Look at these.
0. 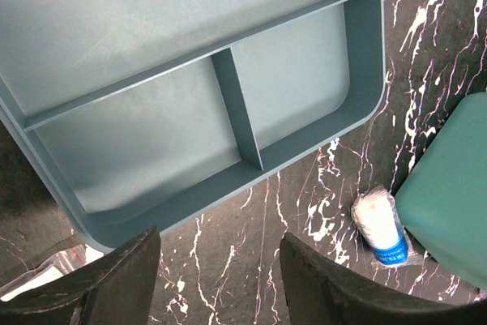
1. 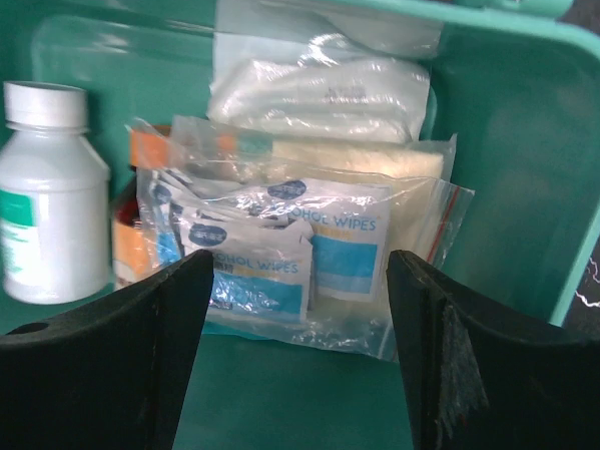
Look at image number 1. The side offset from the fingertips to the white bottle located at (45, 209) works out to 11 centimeters left.
